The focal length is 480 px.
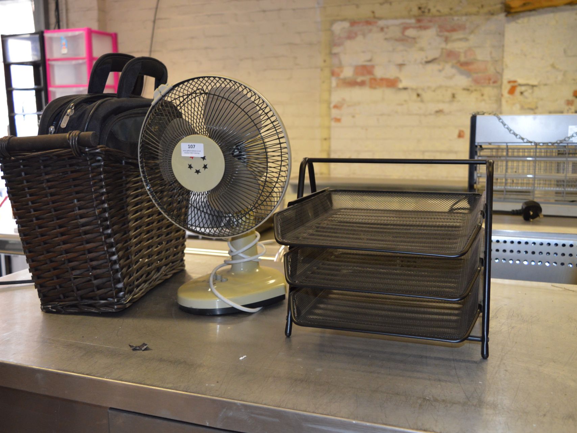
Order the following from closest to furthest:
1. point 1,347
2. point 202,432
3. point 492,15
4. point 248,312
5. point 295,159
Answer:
point 202,432 < point 1,347 < point 248,312 < point 492,15 < point 295,159

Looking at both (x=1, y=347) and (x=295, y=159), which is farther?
(x=295, y=159)

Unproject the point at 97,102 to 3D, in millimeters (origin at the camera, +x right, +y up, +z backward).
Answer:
(-328, 196, -823)

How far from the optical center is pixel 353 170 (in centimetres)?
350

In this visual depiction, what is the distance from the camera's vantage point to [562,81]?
2943mm

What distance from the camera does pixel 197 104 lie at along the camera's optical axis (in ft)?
2.66

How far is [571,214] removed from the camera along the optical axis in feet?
5.58

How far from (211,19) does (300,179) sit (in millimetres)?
3288

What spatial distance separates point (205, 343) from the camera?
2.43 ft

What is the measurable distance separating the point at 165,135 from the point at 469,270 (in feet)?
1.78

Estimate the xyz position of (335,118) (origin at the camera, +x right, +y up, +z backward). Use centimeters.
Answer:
(33, 70, -344)

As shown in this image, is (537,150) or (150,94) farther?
(150,94)

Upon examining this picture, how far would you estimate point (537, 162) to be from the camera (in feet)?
5.56

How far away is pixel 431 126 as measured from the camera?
3251 mm

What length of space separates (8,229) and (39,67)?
2.69 metres

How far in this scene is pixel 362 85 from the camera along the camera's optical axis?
3.34m

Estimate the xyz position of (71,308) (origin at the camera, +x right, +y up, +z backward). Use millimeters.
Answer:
(-392, -167, -866)

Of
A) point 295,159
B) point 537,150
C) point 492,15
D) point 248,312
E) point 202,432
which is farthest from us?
point 295,159

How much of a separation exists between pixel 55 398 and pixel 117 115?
47cm

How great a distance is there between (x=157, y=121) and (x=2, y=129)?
13.7 feet

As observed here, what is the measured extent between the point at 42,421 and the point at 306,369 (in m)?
0.40

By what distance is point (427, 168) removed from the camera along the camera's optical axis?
332cm

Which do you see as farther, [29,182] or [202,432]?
[29,182]
